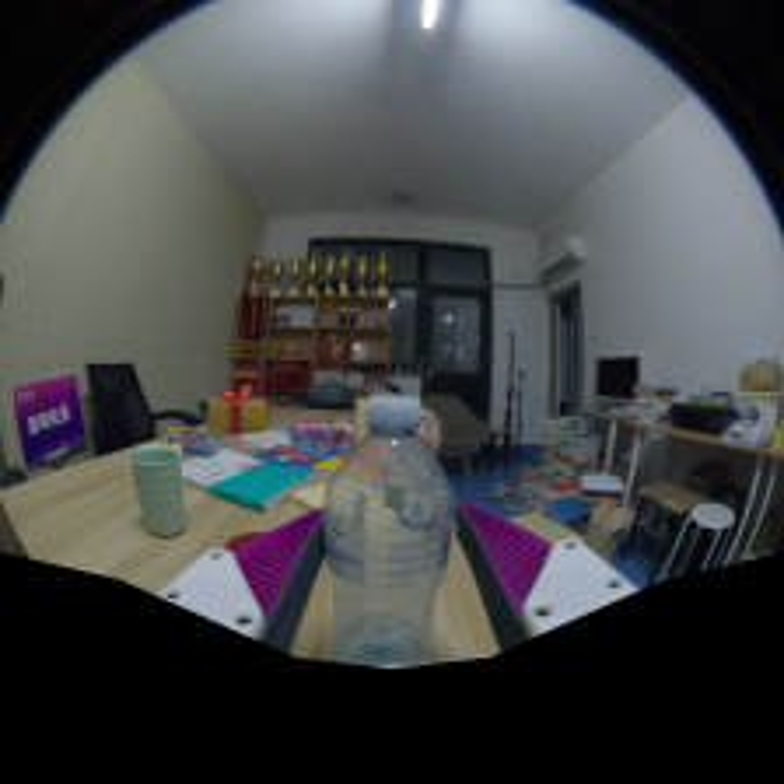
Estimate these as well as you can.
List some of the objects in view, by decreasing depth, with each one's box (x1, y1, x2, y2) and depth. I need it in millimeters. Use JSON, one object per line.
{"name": "wooden bookshelf", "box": [231, 294, 392, 396], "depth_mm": 3306}
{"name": "white air conditioner", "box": [539, 234, 588, 284], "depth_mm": 2704}
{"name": "black computer monitor", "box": [595, 357, 640, 399], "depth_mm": 2094}
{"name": "gift box", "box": [206, 388, 270, 434], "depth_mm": 866}
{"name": "teal book", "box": [210, 466, 312, 511], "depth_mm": 481}
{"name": "green ceramic cup", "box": [130, 448, 186, 536], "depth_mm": 273}

